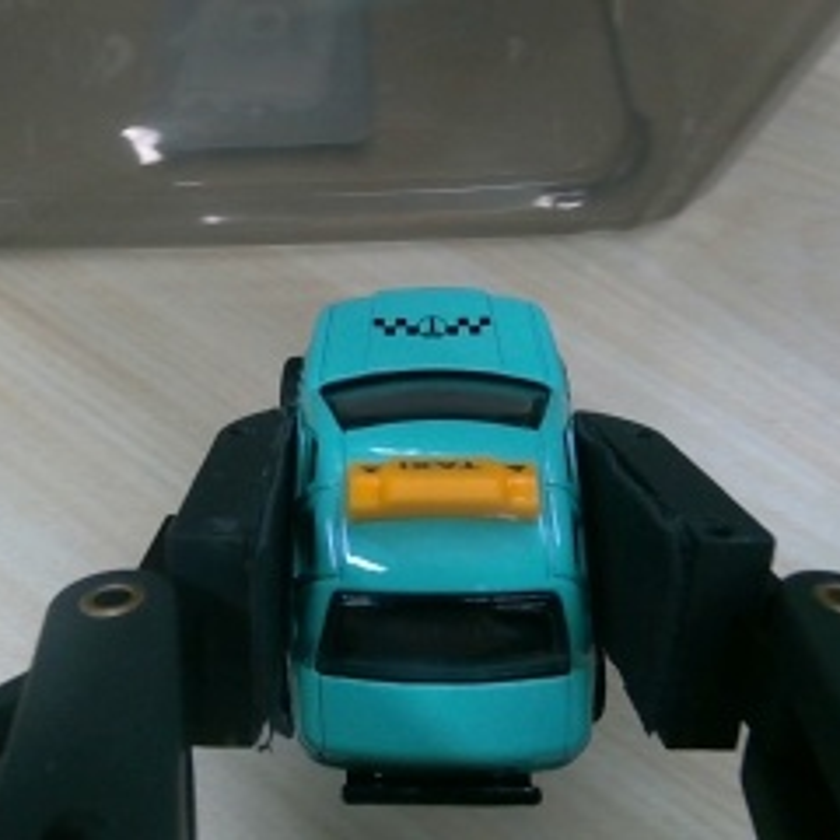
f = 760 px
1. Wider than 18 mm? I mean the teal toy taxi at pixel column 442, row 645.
yes
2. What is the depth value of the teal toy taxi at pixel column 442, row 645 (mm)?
Somewhere near 76 mm.
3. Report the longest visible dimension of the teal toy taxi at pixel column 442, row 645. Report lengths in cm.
It's about 5.7 cm long.
